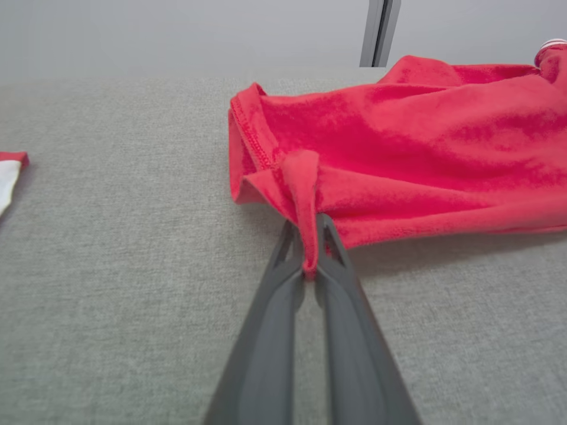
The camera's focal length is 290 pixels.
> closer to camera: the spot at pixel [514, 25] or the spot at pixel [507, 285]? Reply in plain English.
Of the spot at pixel [514, 25] and the spot at pixel [507, 285], the shallower in depth is the spot at pixel [507, 285].
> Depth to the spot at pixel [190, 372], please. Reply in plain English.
In this image, the depth of the spot at pixel [190, 372] is roughly 11.5 centimetres.
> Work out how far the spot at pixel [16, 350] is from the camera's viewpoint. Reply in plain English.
The spot at pixel [16, 350] appears at a camera distance of 12.4 centimetres.
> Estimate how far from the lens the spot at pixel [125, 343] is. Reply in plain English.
The range from the camera to the spot at pixel [125, 343] is 12.3 centimetres.
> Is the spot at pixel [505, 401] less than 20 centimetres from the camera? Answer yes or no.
yes
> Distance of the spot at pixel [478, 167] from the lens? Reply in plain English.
The camera sees the spot at pixel [478, 167] at a depth of 15.7 centimetres.
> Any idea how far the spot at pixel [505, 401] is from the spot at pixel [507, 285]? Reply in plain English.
A straight line from the spot at pixel [505, 401] to the spot at pixel [507, 285] would be 5.1 centimetres long.
